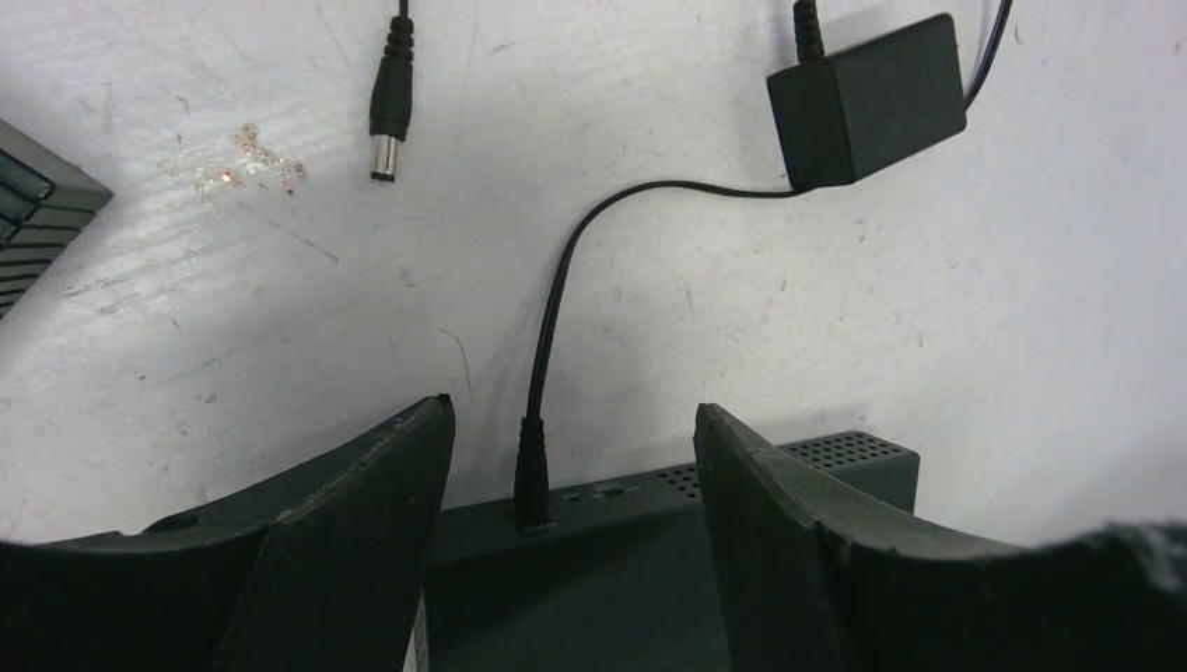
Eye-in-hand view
[request] If this photo were printed as a transparency, would the black adapter block at (867,104) appear on the right or left when viewed face-down?
[reply] Left
[request] If a sheet slid horizontally across the camera's lens and covered the black adapter block at (867,104) before the plug at (394,80), which side did it come in from, left or right?
[reply] Right
[request] Hooking the plug at (394,80) and towing it rightward across the picture would take it which way, toward the centre or away from the centre?
[reply] Toward the centre
